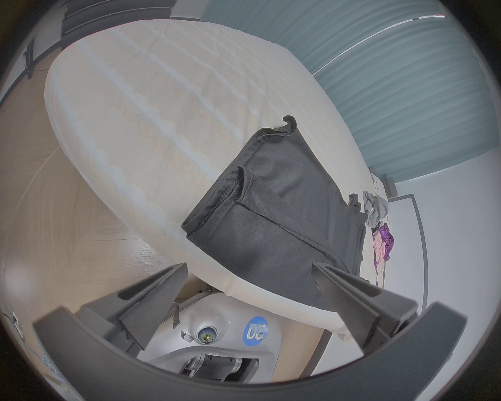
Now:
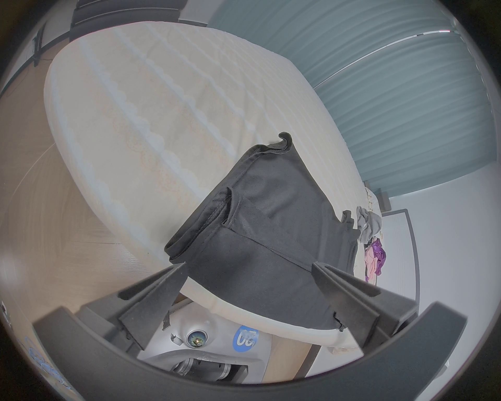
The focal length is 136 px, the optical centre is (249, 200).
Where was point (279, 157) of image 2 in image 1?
[284, 141]
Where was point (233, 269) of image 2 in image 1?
[249, 246]
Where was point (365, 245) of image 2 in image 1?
[372, 229]
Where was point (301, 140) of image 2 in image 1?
[304, 124]
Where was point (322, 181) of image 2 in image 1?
[327, 164]
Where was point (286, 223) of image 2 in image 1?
[296, 203]
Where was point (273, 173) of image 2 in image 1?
[279, 155]
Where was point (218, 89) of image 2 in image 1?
[221, 78]
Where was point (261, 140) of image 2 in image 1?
[266, 124]
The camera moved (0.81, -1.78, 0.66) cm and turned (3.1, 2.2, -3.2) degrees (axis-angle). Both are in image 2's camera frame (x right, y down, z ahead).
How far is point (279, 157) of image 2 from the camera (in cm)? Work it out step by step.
Same point in image 1: (284, 141)
Lens distortion: small
Without the rotation = (284, 141) rotated by (-3.1, -2.2, 3.2) degrees = (281, 152)
Disparity in y = 152 - 157 = -5 px, too small to triangulate
Depth ≈ 25.2 cm
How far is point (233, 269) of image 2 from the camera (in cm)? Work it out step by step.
Same point in image 1: (249, 246)
Lens distortion: too large to triangulate
Depth ≈ 14.3 cm
